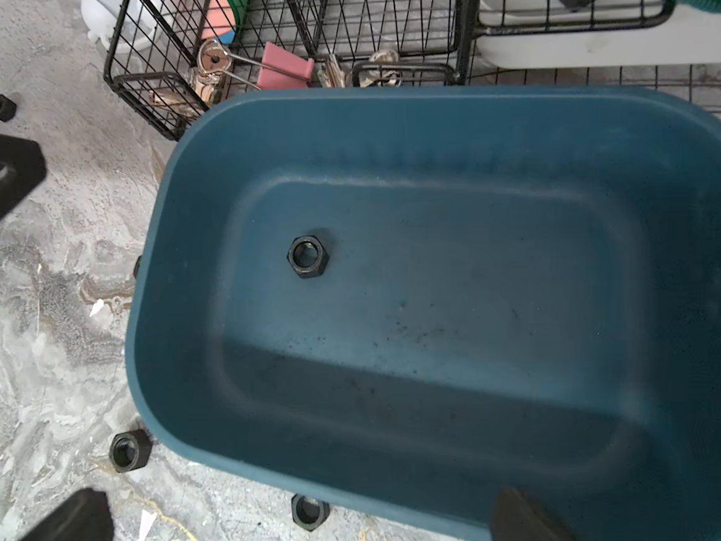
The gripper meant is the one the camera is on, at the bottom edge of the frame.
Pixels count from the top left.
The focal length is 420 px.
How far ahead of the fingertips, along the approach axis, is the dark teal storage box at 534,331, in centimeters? 11.7 cm
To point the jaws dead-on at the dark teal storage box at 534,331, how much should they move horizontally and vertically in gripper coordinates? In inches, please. 4.5 in right; 1.3 in down
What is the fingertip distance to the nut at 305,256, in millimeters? 167 mm
